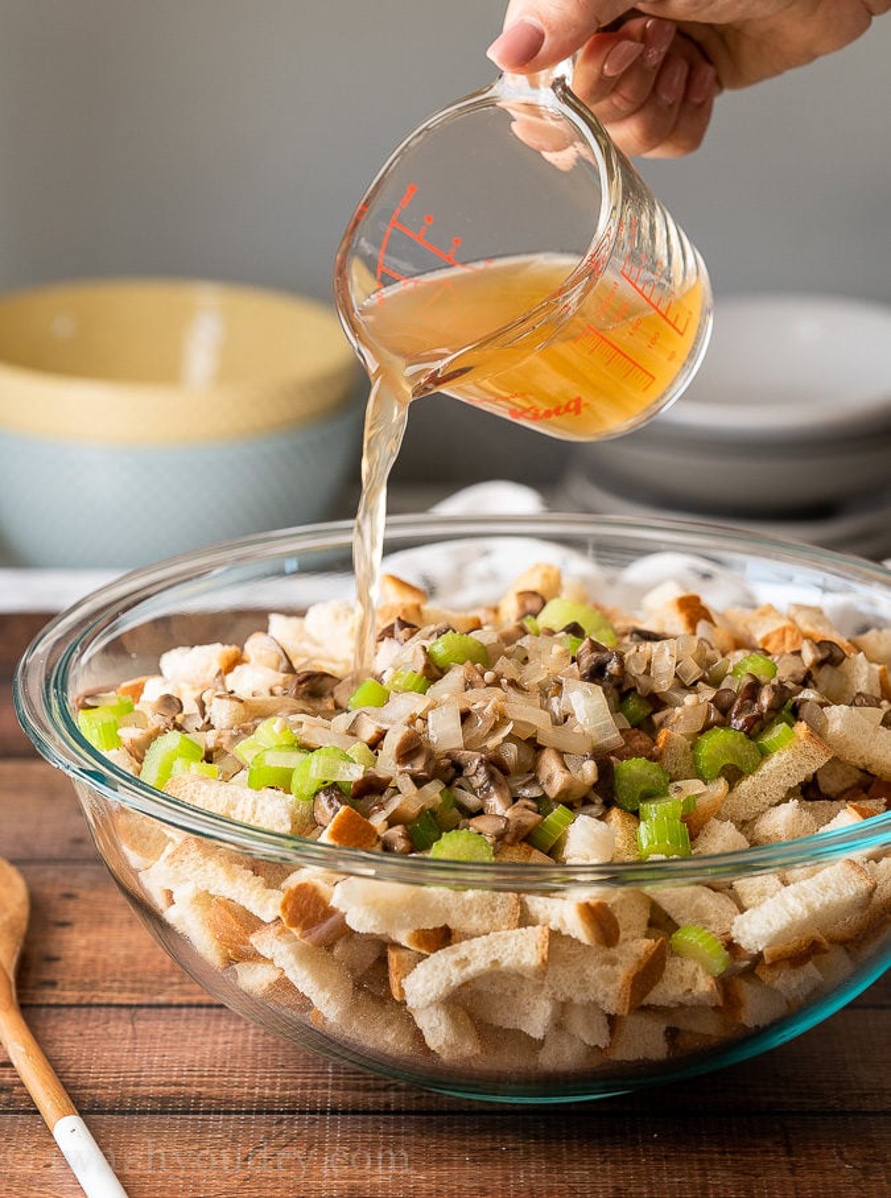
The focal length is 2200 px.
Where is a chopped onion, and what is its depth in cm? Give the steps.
Pixel: (592, 713)
Edges: (570, 678), (614, 747)
Apparent size = √((614 - 570)² + (747 - 678)²) = 82 px
Physical size ≈ 2.3 cm
Distance from the camera = focal length · physical size / apparent size = 2200 · 2.3 / 82 = 61.7 cm
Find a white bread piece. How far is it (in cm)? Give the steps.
Pixel: (423, 908)
Edges: (331, 903), (519, 913)
Apparent size = √((519 - 331)² + (913 - 903)²) = 188 px
Physical size ≈ 4.7 cm
Distance from the camera = focal length · physical size / apparent size = 2200 · 4.7 / 188 = 55.0 cm
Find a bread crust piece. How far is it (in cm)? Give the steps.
Pixel: (477, 963)
Edges: (403, 987), (548, 938)
Apparent size = √((548 - 403)² + (987 - 938)²) = 153 px
Physical size ≈ 3.8 cm
Distance from the camera = focal length · physical size / apparent size = 2200 · 3.8 / 153 = 54.6 cm
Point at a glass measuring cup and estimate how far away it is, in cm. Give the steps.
Pixel: (524, 268)
Edges: (382, 170), (685, 384)
Apparent size = √((685 - 382)² + (384 - 170)²) = 371 px
Physical size ≈ 11.4 cm
Distance from the camera = focal length · physical size / apparent size = 2200 · 11.4 / 371 = 67.6 cm
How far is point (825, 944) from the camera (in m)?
0.576
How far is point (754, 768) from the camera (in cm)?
62.5
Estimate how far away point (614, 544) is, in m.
0.768
